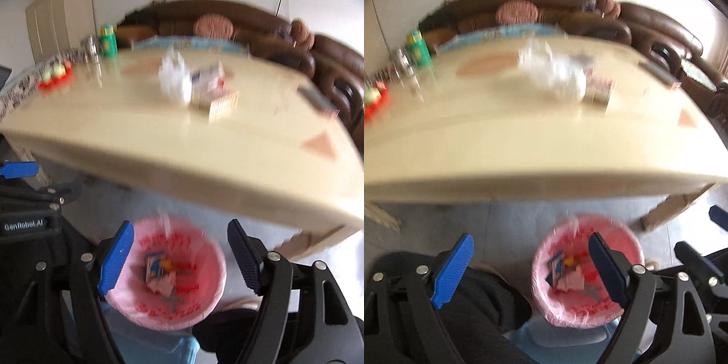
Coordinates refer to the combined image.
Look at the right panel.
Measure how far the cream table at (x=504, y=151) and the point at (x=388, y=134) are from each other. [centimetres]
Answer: About 30.8cm
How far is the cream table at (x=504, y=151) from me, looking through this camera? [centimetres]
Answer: About 22.0cm
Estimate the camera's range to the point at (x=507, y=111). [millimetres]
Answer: About 265mm
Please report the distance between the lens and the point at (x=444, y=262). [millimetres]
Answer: About 71mm
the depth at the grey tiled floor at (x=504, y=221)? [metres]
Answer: About 0.642m
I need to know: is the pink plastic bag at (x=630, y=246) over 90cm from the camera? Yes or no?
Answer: No
